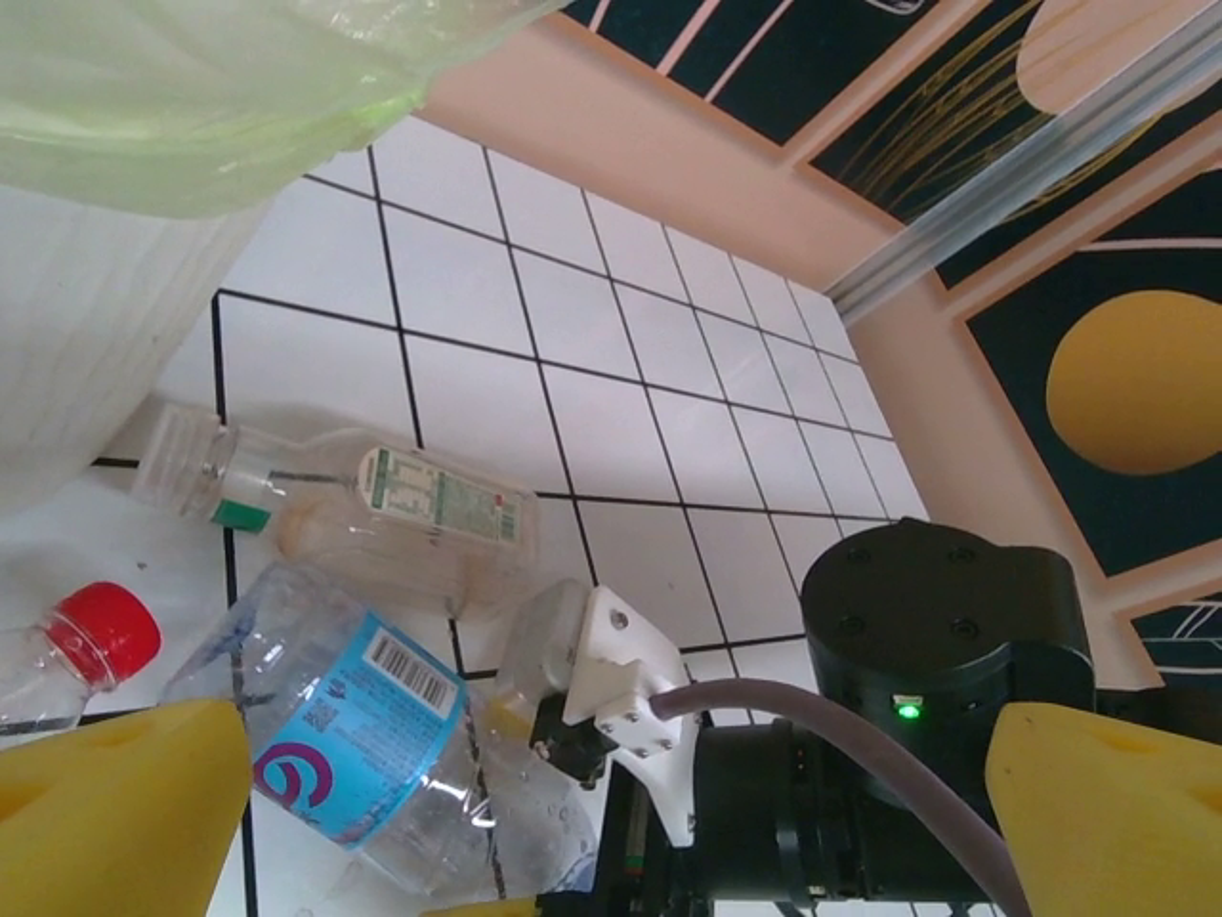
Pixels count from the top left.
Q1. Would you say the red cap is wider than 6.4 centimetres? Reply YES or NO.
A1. NO

